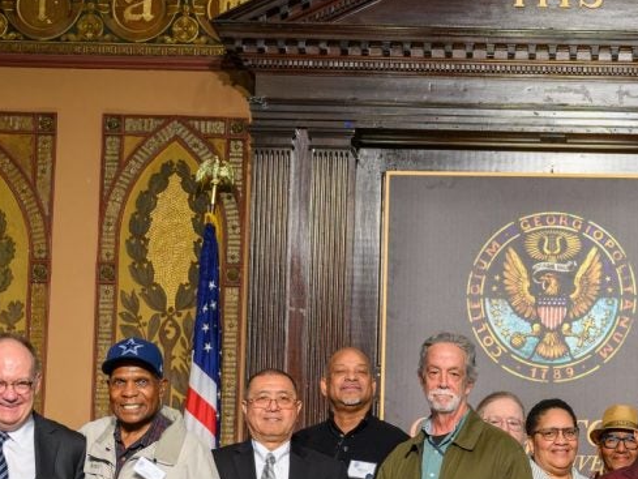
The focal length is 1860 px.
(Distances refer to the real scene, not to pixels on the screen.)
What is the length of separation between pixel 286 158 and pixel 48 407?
1533 mm

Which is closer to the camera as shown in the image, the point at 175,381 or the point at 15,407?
the point at 15,407

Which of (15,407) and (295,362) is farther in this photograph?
(295,362)

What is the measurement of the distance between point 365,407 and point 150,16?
2747 mm

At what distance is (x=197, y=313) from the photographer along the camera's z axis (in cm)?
806

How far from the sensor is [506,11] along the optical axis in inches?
329

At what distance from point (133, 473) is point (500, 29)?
3.18m

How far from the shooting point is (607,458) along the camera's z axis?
6578 mm

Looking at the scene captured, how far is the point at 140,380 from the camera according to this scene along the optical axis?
6062 millimetres

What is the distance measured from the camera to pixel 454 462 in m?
6.18

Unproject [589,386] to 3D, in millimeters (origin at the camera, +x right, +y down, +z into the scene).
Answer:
(1191, 652, 8203)

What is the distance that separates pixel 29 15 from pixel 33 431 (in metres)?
3.20

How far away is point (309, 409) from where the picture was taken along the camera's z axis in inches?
321

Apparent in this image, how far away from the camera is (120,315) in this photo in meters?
8.59

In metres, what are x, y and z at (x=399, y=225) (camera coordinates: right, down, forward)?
(0.36, -0.07, 8.43)

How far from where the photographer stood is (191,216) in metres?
8.61

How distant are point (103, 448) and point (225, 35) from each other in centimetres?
283

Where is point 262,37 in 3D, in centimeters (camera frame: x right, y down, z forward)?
(-24, -89, 841)

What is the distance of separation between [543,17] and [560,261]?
1.09 metres

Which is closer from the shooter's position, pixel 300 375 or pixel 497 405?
pixel 497 405

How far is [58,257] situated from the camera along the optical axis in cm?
866
